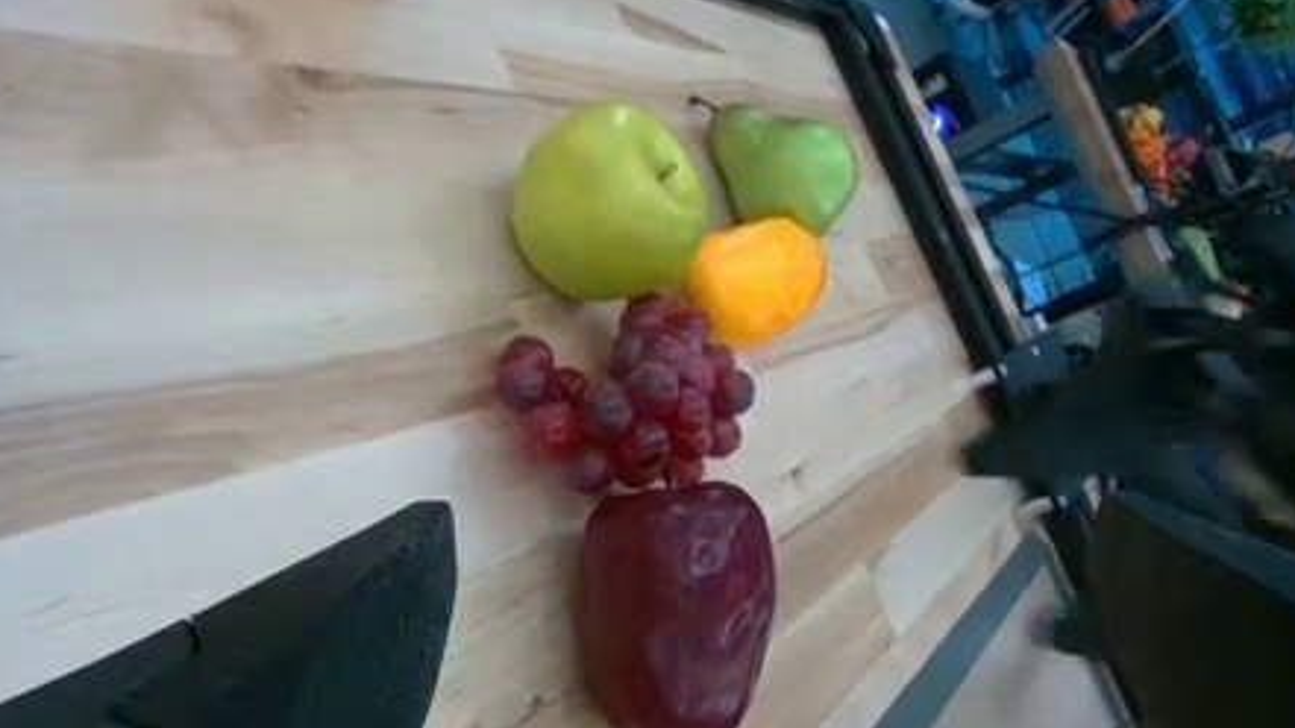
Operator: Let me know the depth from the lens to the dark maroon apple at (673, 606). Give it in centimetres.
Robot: Approx. 29.6 centimetres
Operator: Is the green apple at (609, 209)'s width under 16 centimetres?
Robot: Yep
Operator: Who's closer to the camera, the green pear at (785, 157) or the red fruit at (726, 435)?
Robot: The red fruit
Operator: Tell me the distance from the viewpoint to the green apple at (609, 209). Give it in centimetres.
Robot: Approx. 35.5 centimetres
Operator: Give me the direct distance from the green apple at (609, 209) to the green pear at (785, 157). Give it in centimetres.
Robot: Approx. 17.9 centimetres
